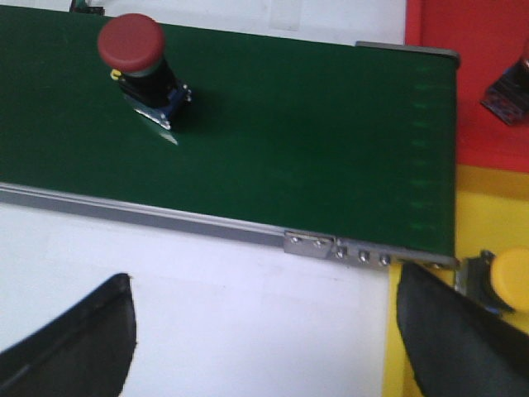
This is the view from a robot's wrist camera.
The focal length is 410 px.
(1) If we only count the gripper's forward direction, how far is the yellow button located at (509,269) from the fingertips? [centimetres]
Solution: 11.9 centimetres
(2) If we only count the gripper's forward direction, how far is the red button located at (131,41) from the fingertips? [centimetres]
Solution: 14.4 centimetres
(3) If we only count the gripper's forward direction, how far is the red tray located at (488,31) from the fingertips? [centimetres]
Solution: 32.9 centimetres
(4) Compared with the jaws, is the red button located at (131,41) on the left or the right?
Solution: left
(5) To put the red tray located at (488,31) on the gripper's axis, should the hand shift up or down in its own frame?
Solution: up
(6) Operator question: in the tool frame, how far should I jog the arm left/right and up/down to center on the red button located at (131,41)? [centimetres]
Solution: left: 7.7 centimetres, then up: 6.7 centimetres
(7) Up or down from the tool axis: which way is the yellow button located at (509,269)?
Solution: down
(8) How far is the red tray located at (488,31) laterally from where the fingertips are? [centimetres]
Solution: right: 21.3 centimetres
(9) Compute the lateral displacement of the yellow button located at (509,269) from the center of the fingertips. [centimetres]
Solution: right: 14.6 centimetres
